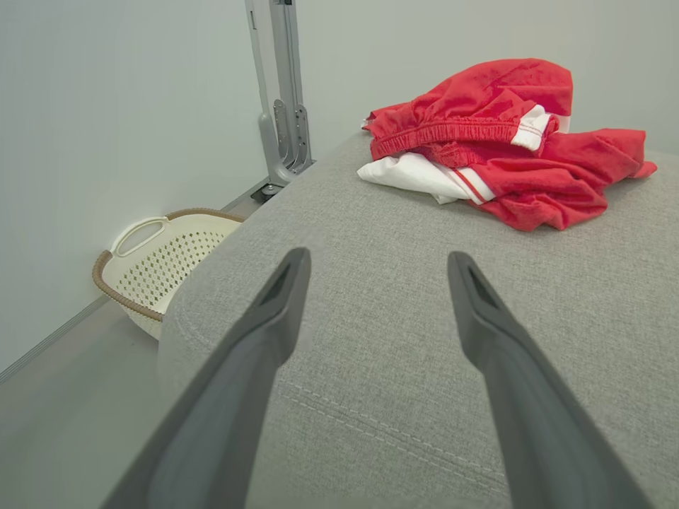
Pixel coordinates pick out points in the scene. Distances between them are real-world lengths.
The Euclidean distance from pixel (413,174) to pixel (63,170) measures 20.0 in.
Pixel (183,334) is at a depth of 9.3 in.
Of pixel (240,137) and pixel (413,174), the lower depth value goes to pixel (413,174).
Looking through the camera, pixel (443,120) is about 10.9 in away.
distance from pixel (183,334) to pixel (443,120) is roughly 10.0 in
